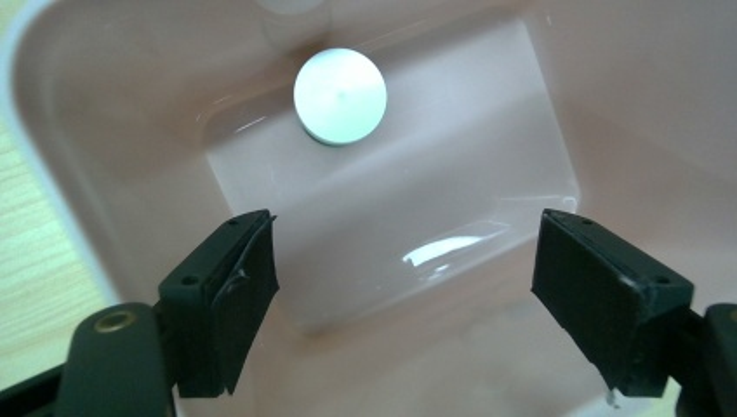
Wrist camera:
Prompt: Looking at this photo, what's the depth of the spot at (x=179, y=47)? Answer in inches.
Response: Approximately 5.1 inches

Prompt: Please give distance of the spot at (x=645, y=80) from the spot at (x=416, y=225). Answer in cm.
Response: Approximately 13.5 centimetres

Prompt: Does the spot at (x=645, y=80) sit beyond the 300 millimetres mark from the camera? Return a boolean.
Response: False

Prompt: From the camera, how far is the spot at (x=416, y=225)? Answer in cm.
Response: Approximately 23.0 centimetres

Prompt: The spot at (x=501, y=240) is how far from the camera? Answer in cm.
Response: Approximately 24.0 centimetres

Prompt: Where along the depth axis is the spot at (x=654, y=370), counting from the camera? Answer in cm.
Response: Approximately 6.9 centimetres

